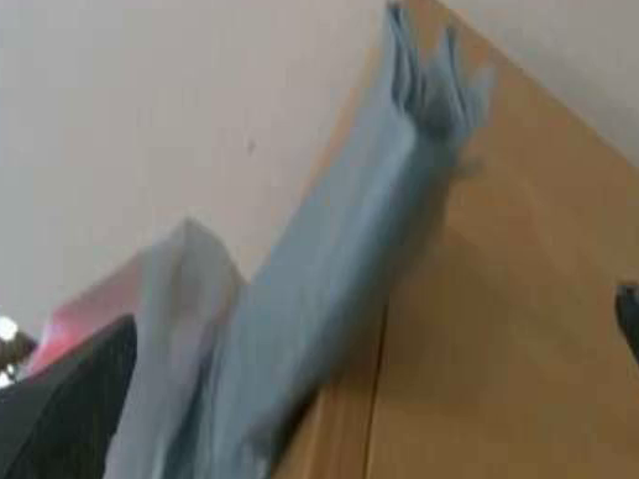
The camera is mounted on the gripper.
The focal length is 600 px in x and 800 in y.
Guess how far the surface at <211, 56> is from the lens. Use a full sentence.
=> In this image, the depth of the surface at <211, 56> is roughly 42.0 cm.
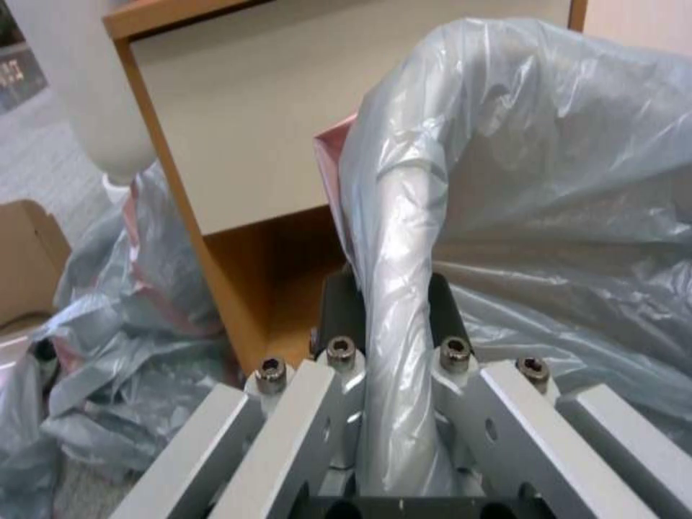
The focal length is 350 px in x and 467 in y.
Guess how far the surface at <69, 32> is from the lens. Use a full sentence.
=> In this image, the depth of the surface at <69, 32> is roughly 75.3 cm.
